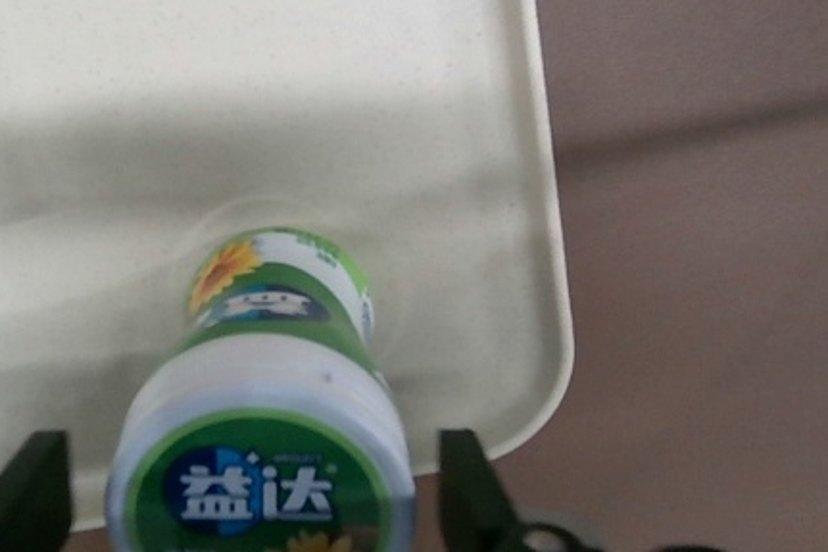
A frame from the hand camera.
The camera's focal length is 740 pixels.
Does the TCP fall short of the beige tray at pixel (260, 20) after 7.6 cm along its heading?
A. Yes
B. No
B
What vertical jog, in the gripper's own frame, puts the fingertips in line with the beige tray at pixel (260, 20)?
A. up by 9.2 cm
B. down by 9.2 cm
A
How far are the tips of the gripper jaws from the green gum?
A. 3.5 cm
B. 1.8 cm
A
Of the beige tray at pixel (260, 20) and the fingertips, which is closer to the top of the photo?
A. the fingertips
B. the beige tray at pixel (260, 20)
B
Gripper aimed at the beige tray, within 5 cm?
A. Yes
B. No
B
